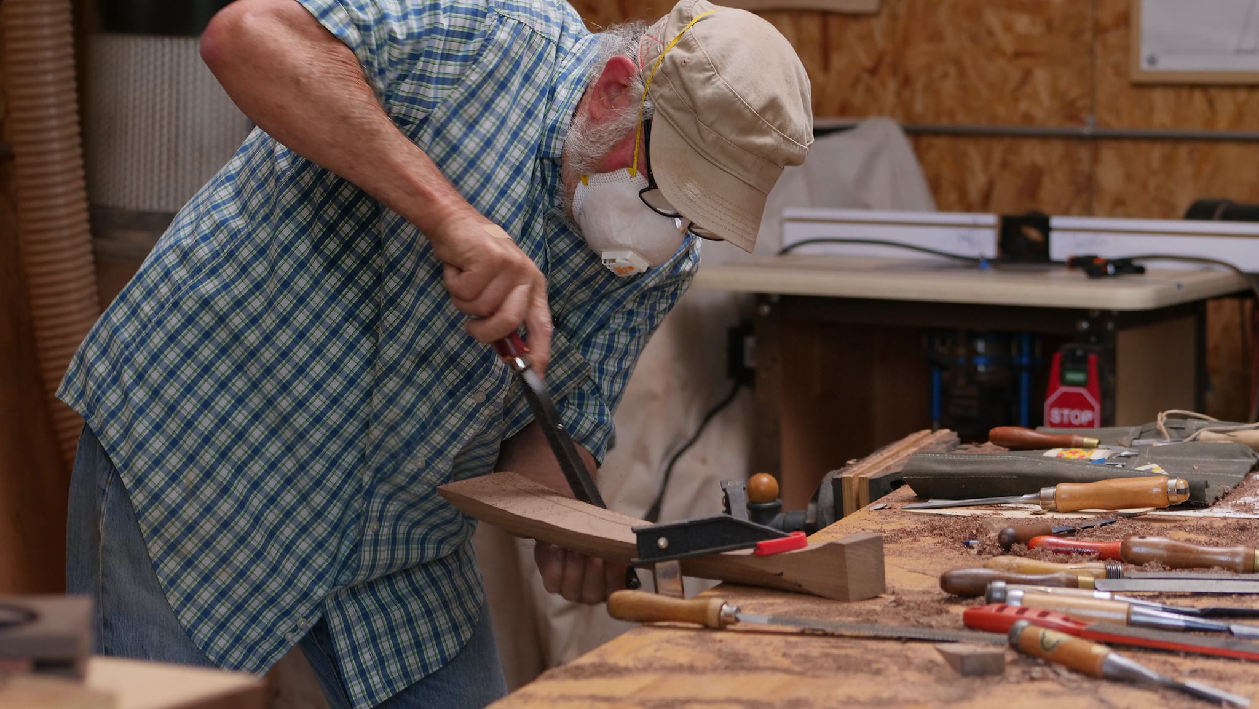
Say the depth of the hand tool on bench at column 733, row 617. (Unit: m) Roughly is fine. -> 1.53 metres
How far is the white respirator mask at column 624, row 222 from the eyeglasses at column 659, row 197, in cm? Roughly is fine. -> 4 centimetres
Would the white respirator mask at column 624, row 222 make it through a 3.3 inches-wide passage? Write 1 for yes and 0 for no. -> 0
